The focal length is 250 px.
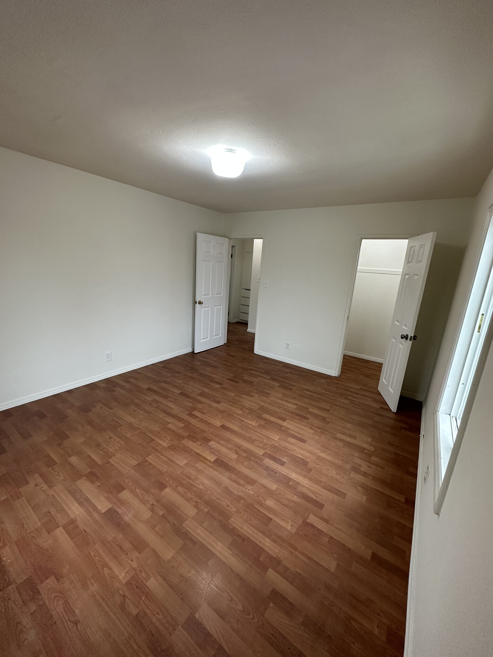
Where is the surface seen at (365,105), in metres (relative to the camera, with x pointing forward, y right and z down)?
(1.28, 0.60, -1.13)

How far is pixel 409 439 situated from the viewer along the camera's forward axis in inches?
99.0

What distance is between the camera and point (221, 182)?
2.70 meters

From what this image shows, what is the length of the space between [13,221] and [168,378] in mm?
2262

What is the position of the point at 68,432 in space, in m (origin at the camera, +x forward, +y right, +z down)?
(2.28, -1.60, 0.94)

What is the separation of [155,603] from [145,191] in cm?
377

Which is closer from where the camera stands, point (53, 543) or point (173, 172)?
point (53, 543)

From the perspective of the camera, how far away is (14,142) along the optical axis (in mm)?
2039

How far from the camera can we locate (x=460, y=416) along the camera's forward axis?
1.80 meters

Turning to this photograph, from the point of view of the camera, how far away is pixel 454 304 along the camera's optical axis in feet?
7.95

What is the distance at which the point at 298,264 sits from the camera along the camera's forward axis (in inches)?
153

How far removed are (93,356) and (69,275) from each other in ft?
3.32

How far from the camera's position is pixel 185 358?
4176 mm

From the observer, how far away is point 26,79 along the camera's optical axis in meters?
1.28

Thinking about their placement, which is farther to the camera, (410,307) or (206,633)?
(410,307)

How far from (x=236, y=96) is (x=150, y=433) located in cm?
254

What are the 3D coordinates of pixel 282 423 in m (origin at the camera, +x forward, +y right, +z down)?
(2.64, 0.37, 0.98)

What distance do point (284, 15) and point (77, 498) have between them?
2.64 metres

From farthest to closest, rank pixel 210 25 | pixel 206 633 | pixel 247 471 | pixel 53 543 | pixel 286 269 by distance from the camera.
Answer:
pixel 286 269 → pixel 247 471 → pixel 53 543 → pixel 206 633 → pixel 210 25

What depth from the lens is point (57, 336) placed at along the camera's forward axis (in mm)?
2775

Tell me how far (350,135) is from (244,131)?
0.66 metres

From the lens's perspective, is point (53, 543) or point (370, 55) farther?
point (53, 543)

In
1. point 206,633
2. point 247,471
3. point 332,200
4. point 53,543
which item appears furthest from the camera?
point 332,200
